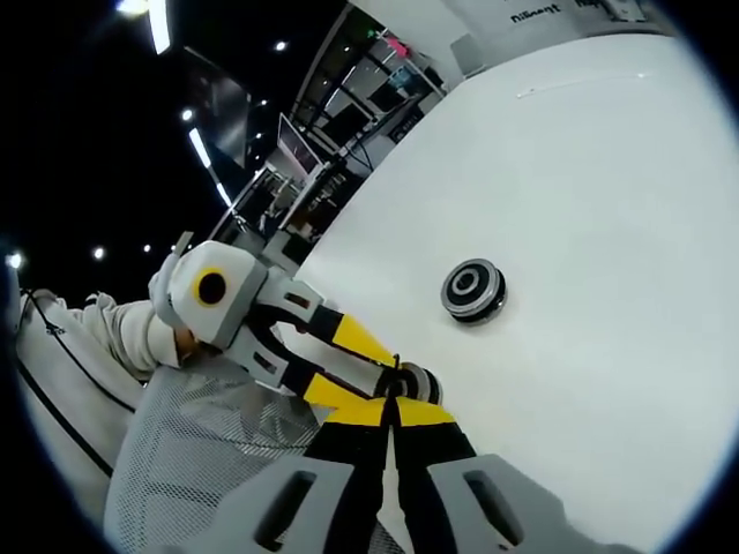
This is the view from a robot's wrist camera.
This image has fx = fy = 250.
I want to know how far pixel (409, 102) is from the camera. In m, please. 1.810 m
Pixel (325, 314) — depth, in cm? 15.9 cm
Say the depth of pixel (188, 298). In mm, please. 129 mm
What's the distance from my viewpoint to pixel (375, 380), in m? 0.184 m
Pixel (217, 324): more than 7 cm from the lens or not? yes
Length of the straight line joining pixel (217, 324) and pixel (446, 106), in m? 0.823 m
